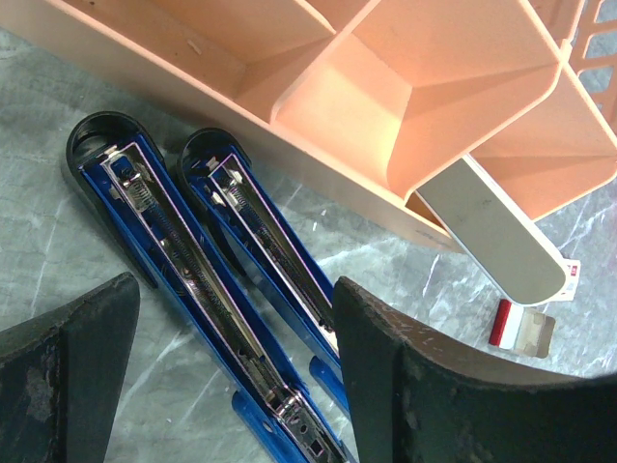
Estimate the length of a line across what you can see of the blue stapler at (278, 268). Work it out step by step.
Real size ≈ 2.6 cm
Edge pixels: (255, 284), (306, 250)
Size in pixels = √((306 − 255)² + (284 − 250)²) = 61 px
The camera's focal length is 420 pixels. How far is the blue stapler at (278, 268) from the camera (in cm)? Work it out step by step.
Distance from the camera = focal length × real size / size in pixels = 420 × 2.6 / 61 = 17.9 cm
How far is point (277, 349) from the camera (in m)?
0.18
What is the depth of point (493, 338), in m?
0.33
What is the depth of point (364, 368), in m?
0.11
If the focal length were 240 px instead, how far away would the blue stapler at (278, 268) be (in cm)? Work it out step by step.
Distance from the camera = focal length × real size / size in pixels = 240 × 2.6 / 61 = 10.2 cm
